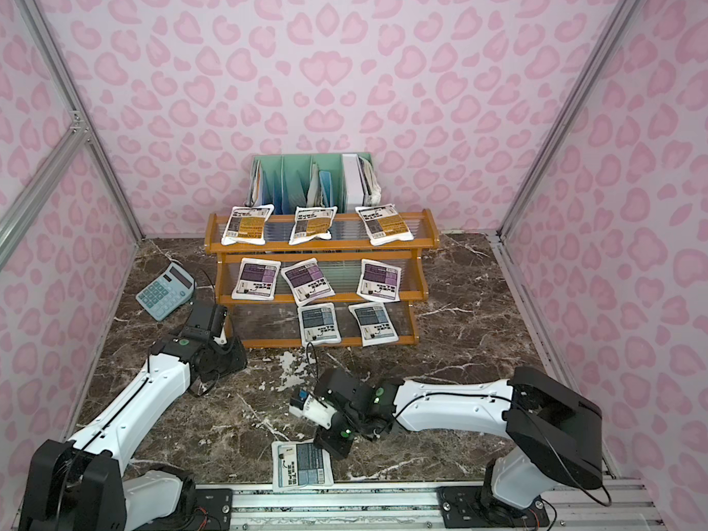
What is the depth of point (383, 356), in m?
0.966
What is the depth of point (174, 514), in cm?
63.5
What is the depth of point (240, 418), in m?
0.871
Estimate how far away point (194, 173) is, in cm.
110.5
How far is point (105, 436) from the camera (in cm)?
44.9
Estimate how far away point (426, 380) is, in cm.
92.8
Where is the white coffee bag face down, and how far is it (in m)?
(247, 224), 0.819 m
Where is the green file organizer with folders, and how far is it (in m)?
(347, 183), 0.980 m
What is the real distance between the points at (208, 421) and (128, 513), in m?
0.415
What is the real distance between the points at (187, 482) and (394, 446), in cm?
43.3
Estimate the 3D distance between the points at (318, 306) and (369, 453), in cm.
37.3
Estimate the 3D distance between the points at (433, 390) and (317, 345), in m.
0.431
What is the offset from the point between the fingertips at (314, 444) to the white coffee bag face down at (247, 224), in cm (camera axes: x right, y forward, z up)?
-14.2, 0.5, 46.8
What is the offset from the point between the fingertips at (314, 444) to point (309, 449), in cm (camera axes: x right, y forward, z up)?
-1.0, -0.3, -0.9
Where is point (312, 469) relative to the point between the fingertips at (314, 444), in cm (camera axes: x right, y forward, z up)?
-0.4, -2.8, -3.8
